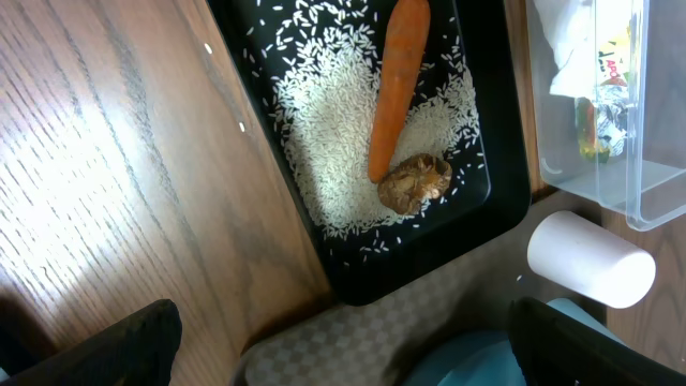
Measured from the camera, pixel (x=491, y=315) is 382 millimeters away.
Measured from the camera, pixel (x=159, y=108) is 228 millimeters away.
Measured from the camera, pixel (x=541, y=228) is 360 millimeters away.
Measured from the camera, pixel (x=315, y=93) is 253 millimeters away.
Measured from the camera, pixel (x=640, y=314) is 480 millimeters away.
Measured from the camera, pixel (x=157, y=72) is 222 millimeters away.
